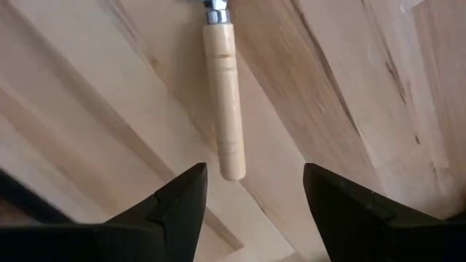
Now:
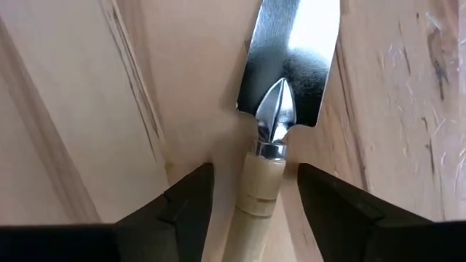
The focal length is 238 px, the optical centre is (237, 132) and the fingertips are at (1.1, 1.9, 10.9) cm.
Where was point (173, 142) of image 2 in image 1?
[148, 40]
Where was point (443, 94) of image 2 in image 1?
out of view
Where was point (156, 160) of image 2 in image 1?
[143, 60]
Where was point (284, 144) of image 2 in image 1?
[227, 10]
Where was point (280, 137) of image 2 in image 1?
[223, 7]
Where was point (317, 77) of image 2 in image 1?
out of view
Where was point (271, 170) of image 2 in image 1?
[222, 32]
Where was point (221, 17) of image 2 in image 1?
out of view
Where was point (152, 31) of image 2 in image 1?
out of view
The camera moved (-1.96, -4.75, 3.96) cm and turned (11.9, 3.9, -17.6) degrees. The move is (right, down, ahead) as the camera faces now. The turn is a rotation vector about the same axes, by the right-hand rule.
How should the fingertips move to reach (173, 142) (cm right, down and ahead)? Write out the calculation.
Match in image 1: (148, 40)
Lens distortion: small
Corrected for the turn = (148, 40) rotated by (-11.9, -3.9, 17.6) degrees = (160, 68)
Disparity in y = 68 - 142 = -74 px
Pixels from centre = 68 - 132 = -64 px
Depth = (focal length * move down - pixels from centre * move ahead) / disparity = (238 * (-4.75) - (-64) * 3.96) / (-74) = (-1130.5 - (-253.44)) / (-74) = -877.06 / (-74) = 11.9 cm
Right of the camera = (x - centre x) * depth / focal length = (173 - 237) * 11.9 / 238 = -3.2 cm
Down from the camera = (y - centre y) * depth / focal length = (142 - 132) * 11.9 / 238 = 0.5 cm
From the fingertips = (right, down, depth) - fingertips = (-3.2, 0.5, 11.9) - (1.1, 1.9, 10.9) = (-4.3, -1.4, 1.0) cm
Between the fingers? maybe
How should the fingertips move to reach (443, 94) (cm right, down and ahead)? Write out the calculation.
Match in image 1: out of view, so can't triangulate
Depth by eye ≈ 10.8 cm
Right of the camera ≈ 9.5 cm
Down from the camera ≈ -1.7 cm
From the fingertips = (right, down, depth) - fingertips = (9.5, -1.7, 10.8) - (1.1, 1.9, 10.9) = (8.4, -3.6, -0.1) cm
Between the fingers? no
